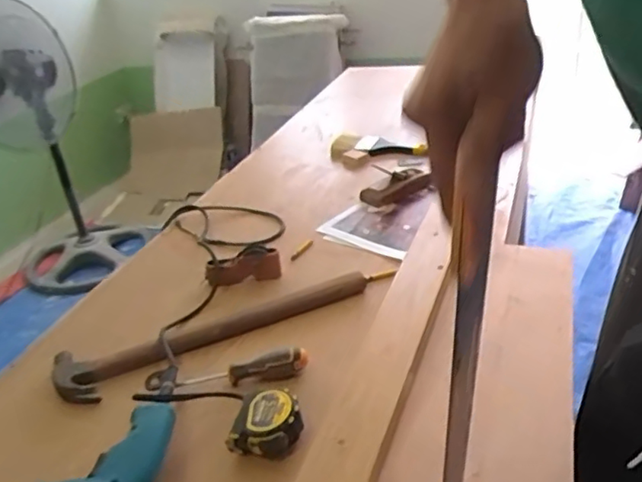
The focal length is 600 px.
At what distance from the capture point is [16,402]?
29.38 inches

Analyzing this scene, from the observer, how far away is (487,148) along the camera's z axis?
1.181ft

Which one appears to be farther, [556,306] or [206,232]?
[206,232]

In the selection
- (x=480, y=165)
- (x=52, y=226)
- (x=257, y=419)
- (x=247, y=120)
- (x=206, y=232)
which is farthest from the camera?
(x=247, y=120)

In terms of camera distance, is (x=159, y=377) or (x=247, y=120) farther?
(x=247, y=120)

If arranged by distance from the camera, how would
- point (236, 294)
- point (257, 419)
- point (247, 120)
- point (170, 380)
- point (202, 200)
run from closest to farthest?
point (257, 419), point (170, 380), point (236, 294), point (202, 200), point (247, 120)

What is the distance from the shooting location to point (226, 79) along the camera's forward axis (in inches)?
112.45

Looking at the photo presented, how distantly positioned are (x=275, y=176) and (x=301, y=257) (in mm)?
344

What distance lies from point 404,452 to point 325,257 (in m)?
0.437

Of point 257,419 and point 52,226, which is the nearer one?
point 257,419

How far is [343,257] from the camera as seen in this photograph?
0.970 meters

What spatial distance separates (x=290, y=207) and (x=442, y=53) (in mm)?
794

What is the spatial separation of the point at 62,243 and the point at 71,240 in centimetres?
5.2

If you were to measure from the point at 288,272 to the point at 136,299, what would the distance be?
0.801 ft

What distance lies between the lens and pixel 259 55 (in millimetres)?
2526

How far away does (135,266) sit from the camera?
0.988 m

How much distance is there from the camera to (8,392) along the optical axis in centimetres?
76.1

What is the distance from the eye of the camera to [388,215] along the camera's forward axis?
108.3cm

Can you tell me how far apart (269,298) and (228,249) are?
20.2 centimetres

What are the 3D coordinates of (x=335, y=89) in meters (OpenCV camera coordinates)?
(0.043, -0.453, 1.800)

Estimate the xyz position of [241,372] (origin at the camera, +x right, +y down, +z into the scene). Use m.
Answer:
(-0.096, 0.158, 0.725)

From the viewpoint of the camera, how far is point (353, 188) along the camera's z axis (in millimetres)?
1167

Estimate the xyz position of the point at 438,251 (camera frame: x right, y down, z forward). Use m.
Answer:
(0.170, 0.015, 0.874)
